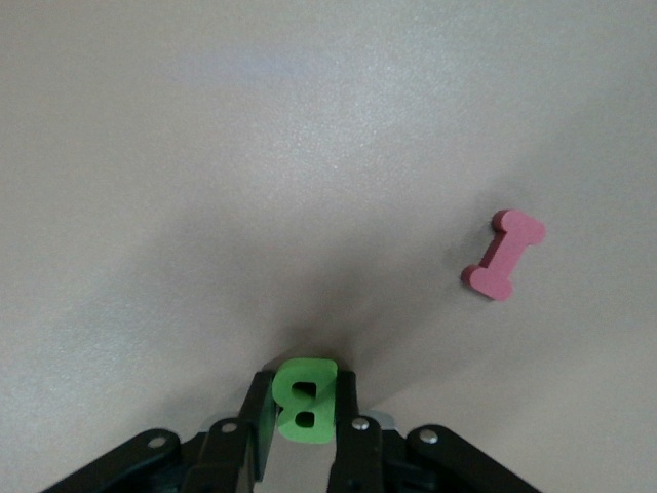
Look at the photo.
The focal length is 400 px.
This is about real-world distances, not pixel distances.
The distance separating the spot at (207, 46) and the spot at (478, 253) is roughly 5 in.
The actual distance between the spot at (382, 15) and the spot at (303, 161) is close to 2 in.
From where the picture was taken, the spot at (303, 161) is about 6 in away.
